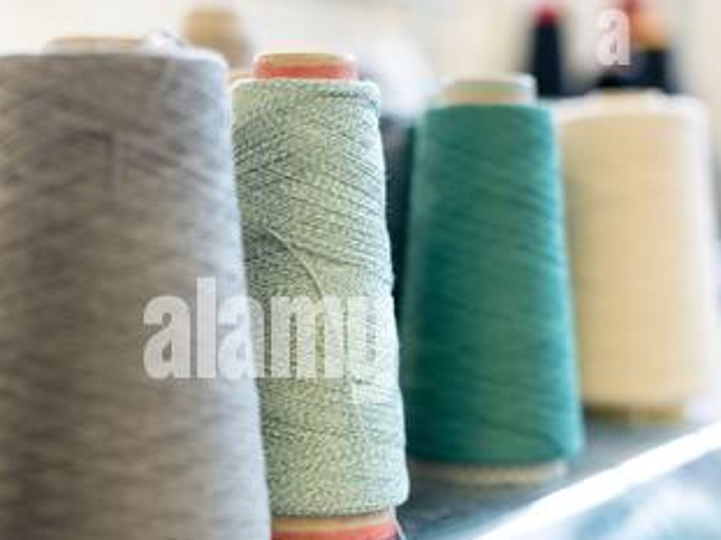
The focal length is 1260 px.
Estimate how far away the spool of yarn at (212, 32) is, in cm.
101.7
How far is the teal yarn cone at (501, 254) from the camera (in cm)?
71.4
